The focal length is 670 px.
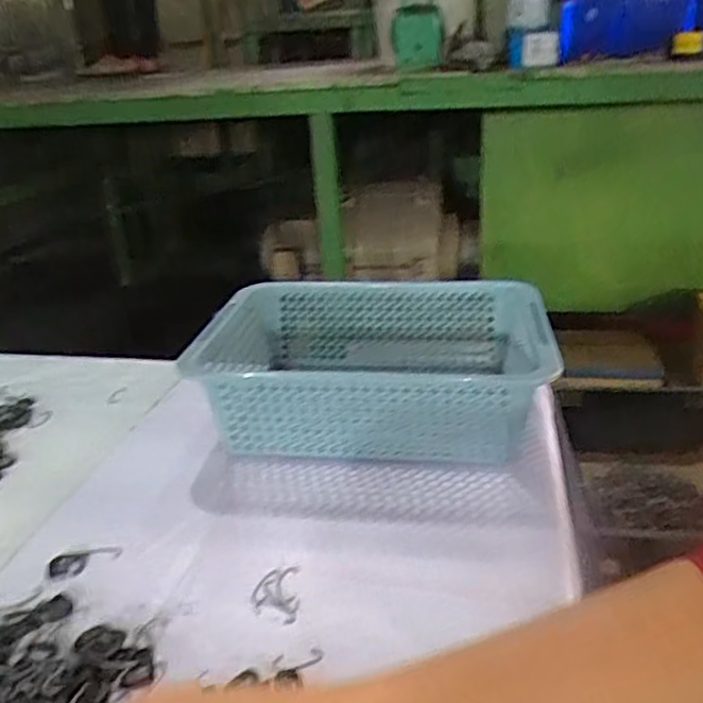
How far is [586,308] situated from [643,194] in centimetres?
34.7

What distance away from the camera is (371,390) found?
668 millimetres

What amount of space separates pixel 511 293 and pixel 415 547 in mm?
392

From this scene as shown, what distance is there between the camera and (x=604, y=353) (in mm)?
1854

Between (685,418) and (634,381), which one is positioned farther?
(634,381)

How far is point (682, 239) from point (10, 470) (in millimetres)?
1728

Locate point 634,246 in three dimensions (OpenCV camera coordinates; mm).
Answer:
(766, -283, 1806)

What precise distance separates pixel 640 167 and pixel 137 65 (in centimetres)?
149.8

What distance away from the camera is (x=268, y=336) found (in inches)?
35.62

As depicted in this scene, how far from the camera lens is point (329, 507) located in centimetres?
65.8

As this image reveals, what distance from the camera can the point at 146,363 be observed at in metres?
0.983

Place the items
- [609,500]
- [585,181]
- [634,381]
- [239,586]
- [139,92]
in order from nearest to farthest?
[239,586]
[609,500]
[139,92]
[585,181]
[634,381]

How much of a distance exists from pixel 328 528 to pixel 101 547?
0.210 meters

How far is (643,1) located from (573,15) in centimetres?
15.0

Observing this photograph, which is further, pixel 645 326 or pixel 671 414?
pixel 645 326

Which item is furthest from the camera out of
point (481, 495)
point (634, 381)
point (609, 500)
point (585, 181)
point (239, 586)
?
point (634, 381)

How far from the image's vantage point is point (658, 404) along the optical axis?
992 millimetres

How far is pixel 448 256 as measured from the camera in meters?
2.100

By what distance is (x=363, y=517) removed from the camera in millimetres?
641

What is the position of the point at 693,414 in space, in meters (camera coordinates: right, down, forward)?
(0.508, 0.094, 0.988)

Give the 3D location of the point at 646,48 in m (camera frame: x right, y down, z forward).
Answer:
(0.627, -0.645, 1.419)

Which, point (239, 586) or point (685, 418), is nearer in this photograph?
point (239, 586)

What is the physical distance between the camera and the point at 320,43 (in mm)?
2319
